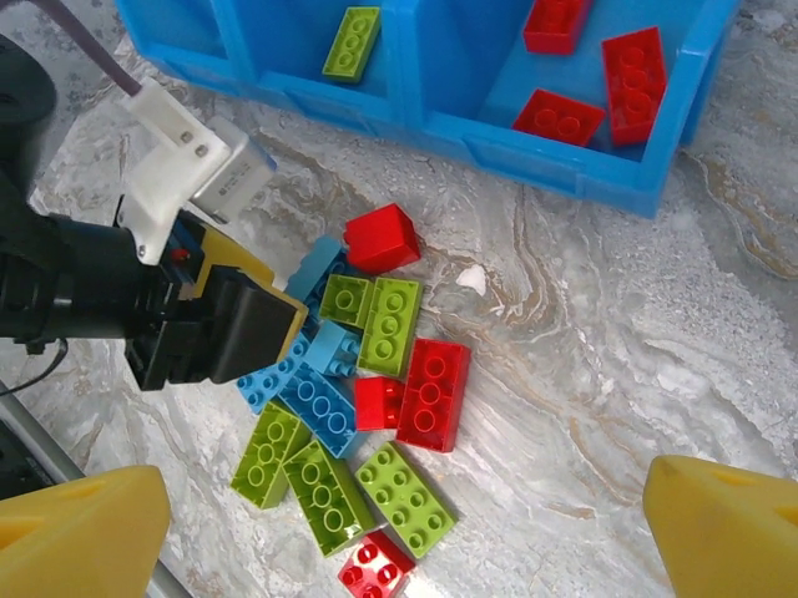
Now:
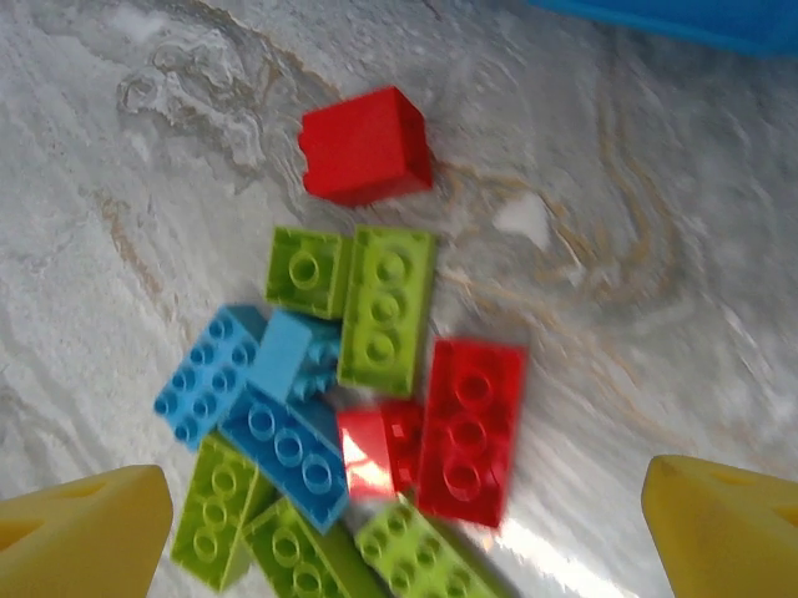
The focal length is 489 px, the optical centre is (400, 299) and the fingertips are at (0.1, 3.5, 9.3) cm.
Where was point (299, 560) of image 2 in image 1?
[318, 482]
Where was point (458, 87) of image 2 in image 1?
[442, 207]
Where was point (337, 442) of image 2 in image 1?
[352, 401]
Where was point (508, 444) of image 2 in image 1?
[453, 400]
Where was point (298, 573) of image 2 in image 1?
[316, 490]
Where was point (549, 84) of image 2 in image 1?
[490, 208]
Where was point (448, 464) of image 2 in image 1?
[417, 411]
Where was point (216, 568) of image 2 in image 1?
[261, 492]
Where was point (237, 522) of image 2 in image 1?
[280, 459]
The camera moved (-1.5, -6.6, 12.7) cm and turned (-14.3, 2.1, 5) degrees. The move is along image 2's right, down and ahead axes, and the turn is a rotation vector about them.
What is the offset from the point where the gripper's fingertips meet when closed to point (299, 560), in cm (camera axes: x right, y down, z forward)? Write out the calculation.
Same point in image 1: (318, 482)
Lens distortion: small
Corrected for the turn = (318, 482) rotated by (14.3, -2.1, -5) degrees = (315, 360)
Disparity in y = 360 - 560 = -200 px
Pixels from centre = 360 - 299 = 61 px
Depth = (focal length * move down - pixels from centre * move ahead) / disparity = (489 * (-6.6) - 61 * 12.7) / (-200) = (-3227.4 - 774.7) / (-200) = -4002.1 / (-200) = 20.0 cm
Right of the camera = (x - centre x) * depth / focal length = (299 - 400) * 20.0 / 489 = -4.1 cm
Down from the camera = (y - centre y) * depth / focal length = (560 - 299) * 20.0 / 489 = 10.7 cm
Offset = (right, down, depth) - fingertips = (-4.1, 10.7, 20.0) - (0.1, 3.5, 9.3) = (-4.2, 7.2, 10.7) cm
Between the fingers? no
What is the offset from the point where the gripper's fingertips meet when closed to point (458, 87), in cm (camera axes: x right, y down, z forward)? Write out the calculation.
Same point in image 1: (442, 207)
Lens distortion: small
Corrected for the turn = (442, 207) rotated by (14.3, -2.1, -5) degrees = (412, 69)
Disparity in x = 412 - 458 = -46 px
Pixels from centre = 412 - 400 = 12 px
Depth = (focal length * move right - pixels from centre * move ahead) / disparity = (489 * (-1.5) - 12 * 12.7) / (-46) = (-733.5 - 152.4) / (-46) = -885.9 / (-46) = 19.3 cm
Right of the camera = (x - centre x) * depth / focal length = (458 - 400) * 19.3 / 489 = 2.3 cm
Down from the camera = (y - centre y) * depth / focal length = (87 - 299) * 19.3 / 489 = -8.4 cm
Offset = (right, down, depth) - fingertips = (2.3, -8.4, 19.3) - (0.1, 3.5, 9.3) = (2.2, -11.9, 10.0) cm
Between the fingers? no
